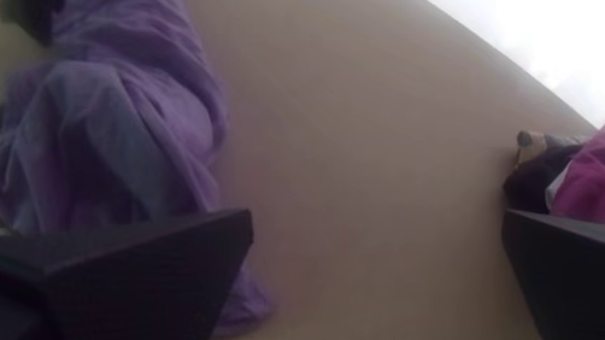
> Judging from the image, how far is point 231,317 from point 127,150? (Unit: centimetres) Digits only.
13.9
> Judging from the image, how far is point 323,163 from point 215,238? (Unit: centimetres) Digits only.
28.3
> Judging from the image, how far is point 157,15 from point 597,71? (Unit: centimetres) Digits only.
71.7
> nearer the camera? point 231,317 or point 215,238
point 215,238
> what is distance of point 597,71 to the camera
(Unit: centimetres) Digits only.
59.8
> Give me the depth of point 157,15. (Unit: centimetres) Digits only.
39.1
